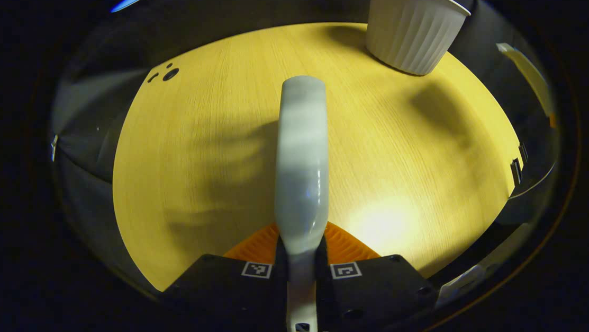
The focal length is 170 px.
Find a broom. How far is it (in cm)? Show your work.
Location: (302, 162)
Opposite edges: (274, 203), (328, 203)
Apparent span = 328 - 274 = 54 px
Real span ~ 3.3 cm
Distance from the camera = focal length * real span / apparent span = 170 * 3.3 / 54 = 10.4 cm
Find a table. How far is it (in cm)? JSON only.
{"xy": [199, 125], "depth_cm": 22.6}
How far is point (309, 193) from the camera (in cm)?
9.4
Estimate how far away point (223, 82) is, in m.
0.26
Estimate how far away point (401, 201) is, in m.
0.17
